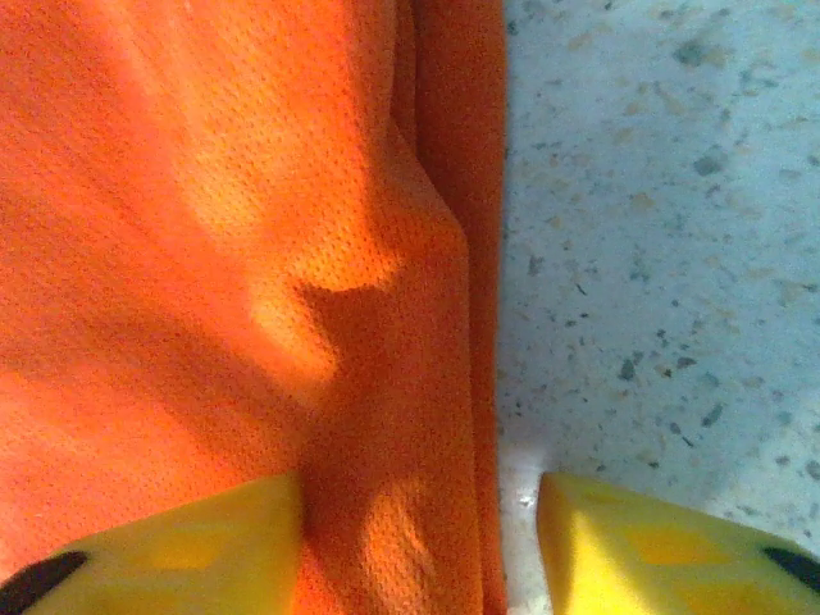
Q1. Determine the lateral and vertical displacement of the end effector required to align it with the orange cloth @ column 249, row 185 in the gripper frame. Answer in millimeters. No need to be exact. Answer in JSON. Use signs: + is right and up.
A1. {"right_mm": -26, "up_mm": 56}

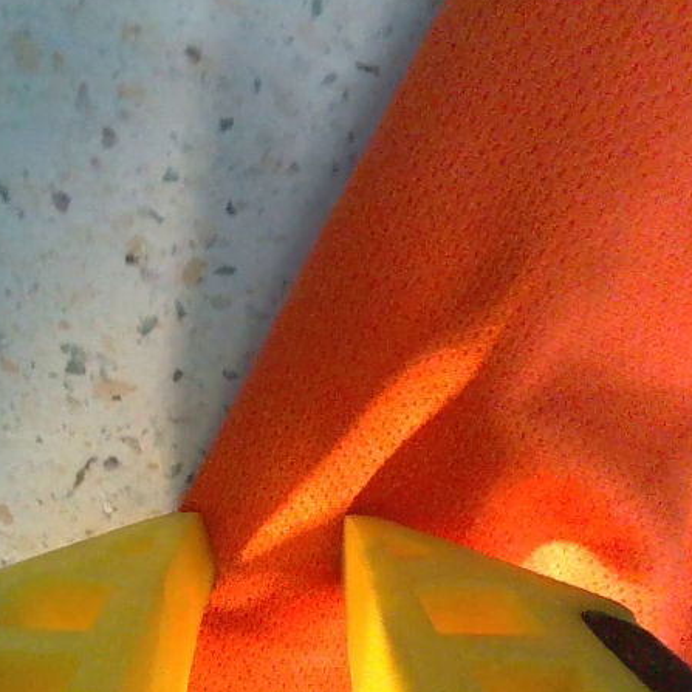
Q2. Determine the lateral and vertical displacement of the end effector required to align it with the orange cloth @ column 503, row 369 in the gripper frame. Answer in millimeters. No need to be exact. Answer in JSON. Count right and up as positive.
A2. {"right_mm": 33, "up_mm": 29}

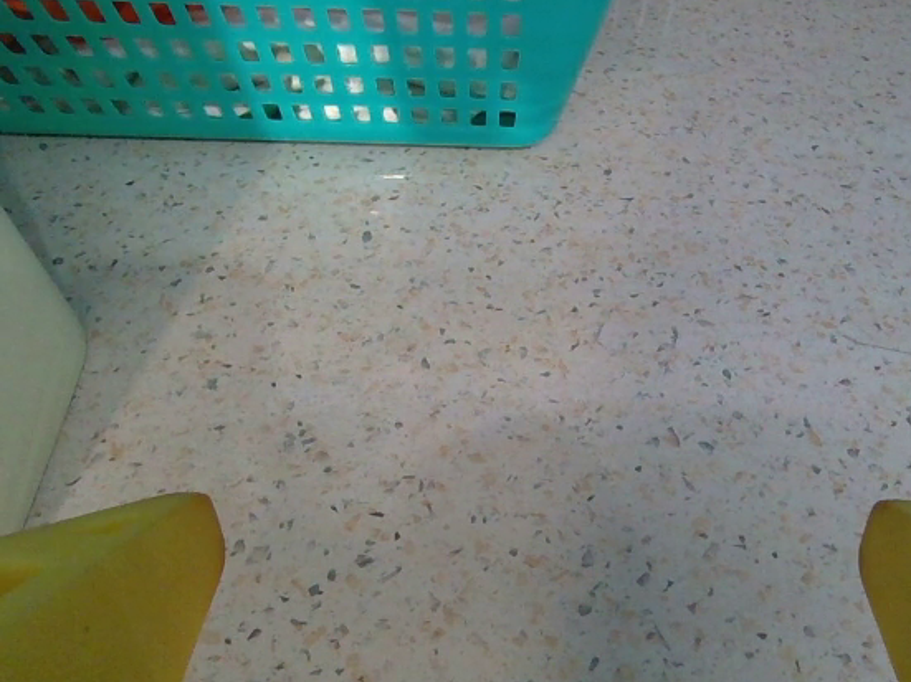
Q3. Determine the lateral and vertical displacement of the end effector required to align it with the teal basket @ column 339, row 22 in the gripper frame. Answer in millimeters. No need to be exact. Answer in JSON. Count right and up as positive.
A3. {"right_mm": -63, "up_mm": 59}

